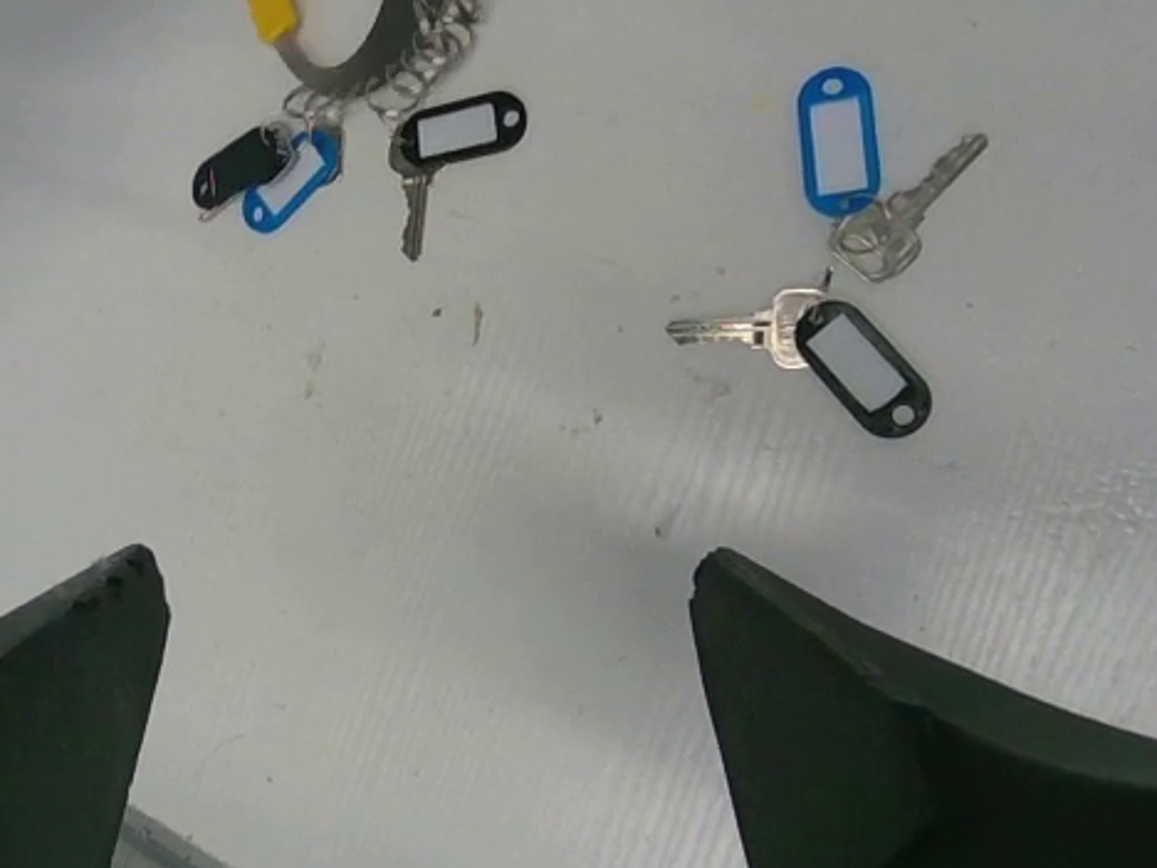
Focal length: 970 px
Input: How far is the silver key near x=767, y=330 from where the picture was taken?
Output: The depth is 0.307 m.
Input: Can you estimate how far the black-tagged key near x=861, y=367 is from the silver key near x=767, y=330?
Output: Roughly 0.031 m in a straight line.
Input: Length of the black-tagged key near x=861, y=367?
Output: It's about 0.048 m long.
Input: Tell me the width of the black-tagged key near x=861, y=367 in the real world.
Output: I'd say 0.022 m.
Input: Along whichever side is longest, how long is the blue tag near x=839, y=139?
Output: It's 0.048 m long.
